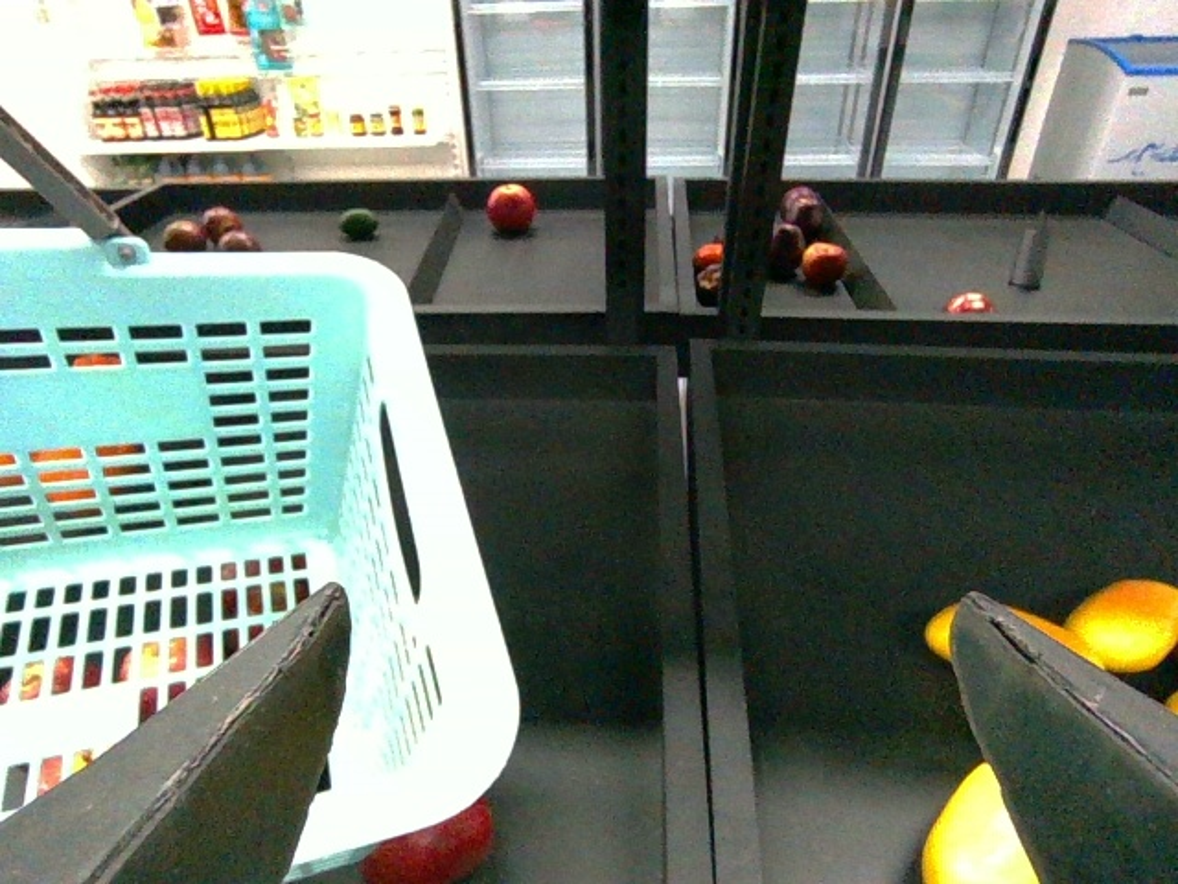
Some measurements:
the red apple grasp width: 3.7 inches
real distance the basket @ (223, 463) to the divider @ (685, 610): 13.1 inches
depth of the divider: 21.7 inches
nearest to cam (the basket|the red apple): the basket
